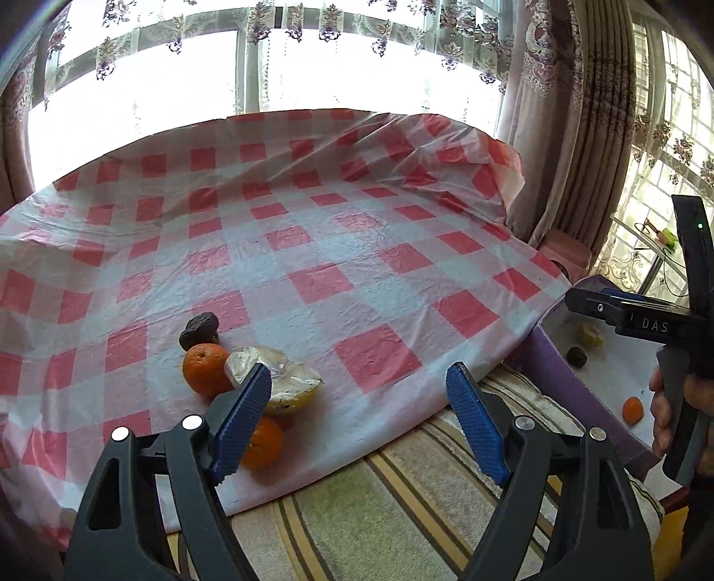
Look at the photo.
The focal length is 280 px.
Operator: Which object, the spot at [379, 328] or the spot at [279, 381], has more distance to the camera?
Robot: spot at [379, 328]
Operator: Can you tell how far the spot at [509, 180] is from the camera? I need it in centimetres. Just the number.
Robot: 45.2
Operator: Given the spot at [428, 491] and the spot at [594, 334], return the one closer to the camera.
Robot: spot at [428, 491]
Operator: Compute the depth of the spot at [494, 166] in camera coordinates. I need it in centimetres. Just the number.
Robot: 41.8
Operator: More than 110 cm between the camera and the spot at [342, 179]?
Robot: no
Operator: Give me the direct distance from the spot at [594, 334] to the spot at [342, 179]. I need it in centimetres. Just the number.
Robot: 61.6
